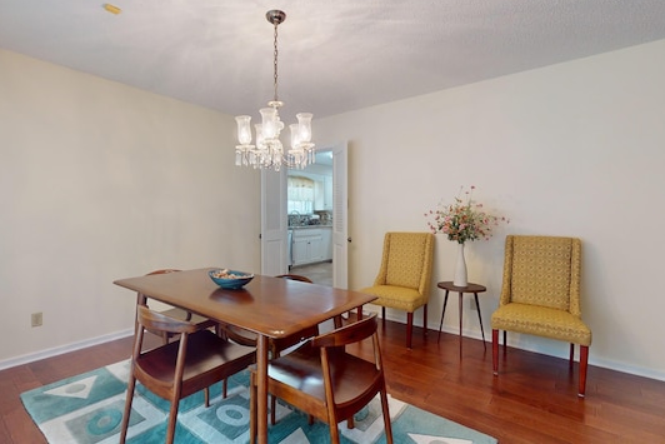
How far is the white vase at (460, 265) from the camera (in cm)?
302.7
